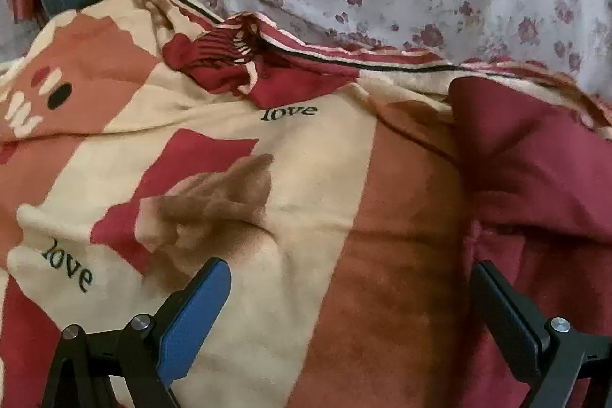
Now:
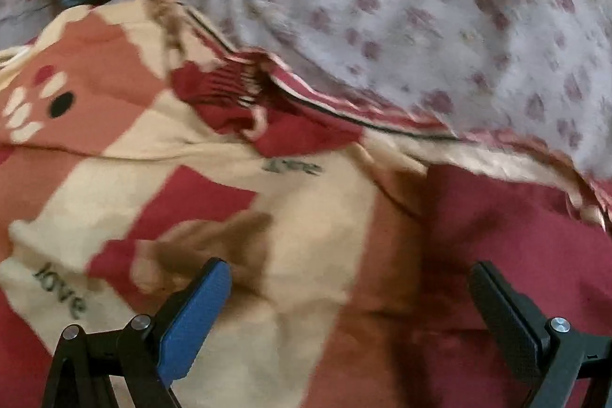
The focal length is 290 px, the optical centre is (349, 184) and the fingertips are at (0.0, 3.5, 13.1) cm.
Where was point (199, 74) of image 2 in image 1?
[190, 43]
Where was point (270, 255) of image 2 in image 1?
[272, 190]
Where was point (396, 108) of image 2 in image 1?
[388, 47]
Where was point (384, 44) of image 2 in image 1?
out of view
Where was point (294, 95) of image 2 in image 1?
[285, 49]
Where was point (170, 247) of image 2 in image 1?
[172, 199]
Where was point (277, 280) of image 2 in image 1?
[279, 212]
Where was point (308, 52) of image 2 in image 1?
[294, 8]
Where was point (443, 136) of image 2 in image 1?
[438, 66]
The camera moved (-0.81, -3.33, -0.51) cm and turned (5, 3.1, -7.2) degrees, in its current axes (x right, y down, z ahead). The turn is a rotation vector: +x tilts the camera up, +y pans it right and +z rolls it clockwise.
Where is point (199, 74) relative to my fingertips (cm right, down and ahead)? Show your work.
Match in image 1: (190, 43)
Lens distortion: too large to triangulate
Estimated depth ~ 24.5 cm
Right of the camera ~ -14.9 cm
Down from the camera ~ -10.9 cm
From the fingertips = (right, down, depth) - fingertips = (-14.9, -10.9, 24.5) - (0.0, 3.5, 13.1) = (-14.9, -14.4, 11.4) cm
Would closing now pinch that exact spot? no
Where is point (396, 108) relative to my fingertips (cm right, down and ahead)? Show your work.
Match in image 1: (388, 47)
Lens distortion: too large to triangulate
Estimated depth ~ 30.2 cm
Right of the camera ~ 5.1 cm
Down from the camera ~ -8.2 cm
From the fingertips = (right, down, depth) - fingertips = (5.1, -8.2, 30.2) - (0.0, 3.5, 13.1) = (5.1, -11.7, 17.1) cm
Would closing now pinch that exact spot? no
